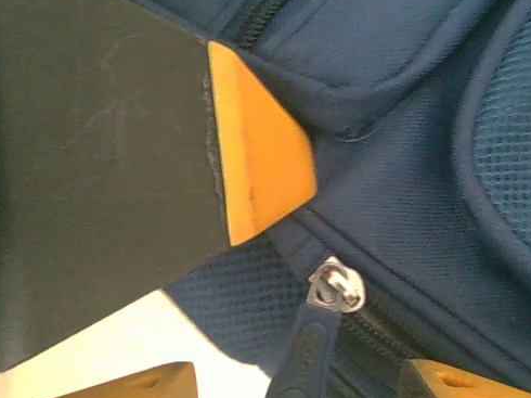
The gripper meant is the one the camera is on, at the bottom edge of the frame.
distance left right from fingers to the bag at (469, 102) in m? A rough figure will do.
0.04 m right

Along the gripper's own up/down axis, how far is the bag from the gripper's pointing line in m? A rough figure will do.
0.05 m up

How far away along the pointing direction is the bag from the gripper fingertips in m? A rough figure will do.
0.04 m

